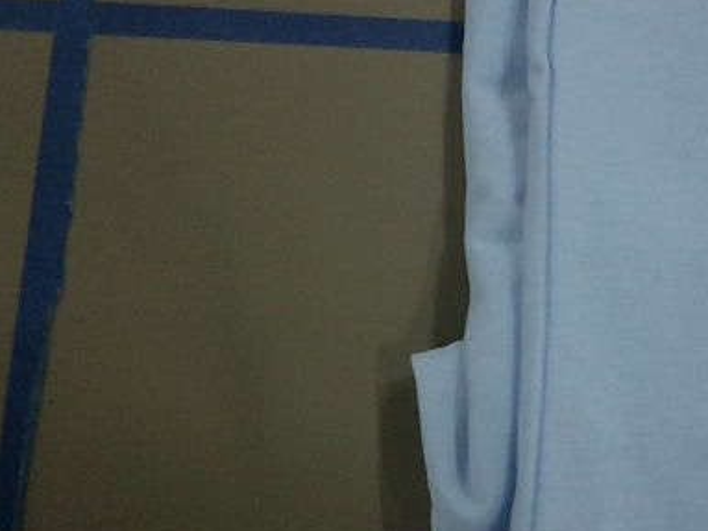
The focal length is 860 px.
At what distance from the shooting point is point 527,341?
21.1cm

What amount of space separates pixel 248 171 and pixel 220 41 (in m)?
0.039

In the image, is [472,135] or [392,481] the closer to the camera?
[392,481]

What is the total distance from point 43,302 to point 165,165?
4.5 centimetres

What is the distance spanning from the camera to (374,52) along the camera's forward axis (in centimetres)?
23.6

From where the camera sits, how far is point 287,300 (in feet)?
0.708

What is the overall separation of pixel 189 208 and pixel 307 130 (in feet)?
0.121

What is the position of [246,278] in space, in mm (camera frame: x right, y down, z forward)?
(-27, 3, 217)

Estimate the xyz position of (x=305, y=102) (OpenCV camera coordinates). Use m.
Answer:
(-0.013, -0.044, 0.231)

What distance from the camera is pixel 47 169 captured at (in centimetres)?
22.2

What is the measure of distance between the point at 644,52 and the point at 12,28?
17.2cm

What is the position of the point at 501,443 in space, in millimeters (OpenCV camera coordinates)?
(35, 42, 203)

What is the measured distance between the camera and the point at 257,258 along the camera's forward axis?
21.8cm

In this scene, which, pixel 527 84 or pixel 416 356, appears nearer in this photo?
pixel 416 356

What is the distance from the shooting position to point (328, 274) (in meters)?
0.218

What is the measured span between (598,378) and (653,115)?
7.5cm

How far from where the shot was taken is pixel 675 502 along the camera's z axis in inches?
7.98

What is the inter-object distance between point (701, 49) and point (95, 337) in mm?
180

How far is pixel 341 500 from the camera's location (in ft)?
0.666

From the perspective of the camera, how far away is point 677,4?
24.1 centimetres

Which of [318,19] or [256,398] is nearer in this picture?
[256,398]
